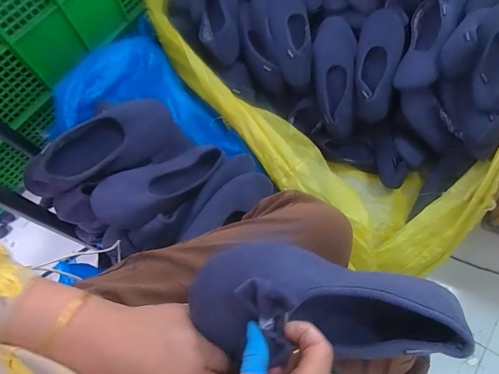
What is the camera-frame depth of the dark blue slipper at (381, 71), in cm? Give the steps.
Opposite edges: (390, 8), (364, 122)
True size across the view ≈ 28.5 cm
Size in pixels = sqrt((390 - 364)^2 + (122 - 8)^2) = 117 px
Focal length ≈ 340 px
Distance = focal length * true size / size in pixels = 340 * 28.5 / 117 = 82.8 cm
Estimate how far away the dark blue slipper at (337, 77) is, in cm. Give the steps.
Opposite edges: (335, 15), (335, 139)
True size across the view ≈ 30.5 cm
Size in pixels = 139 - 15 = 124 px
Distance = focal length * true size / size in pixels = 340 * 30.5 / 124 = 83.6 cm
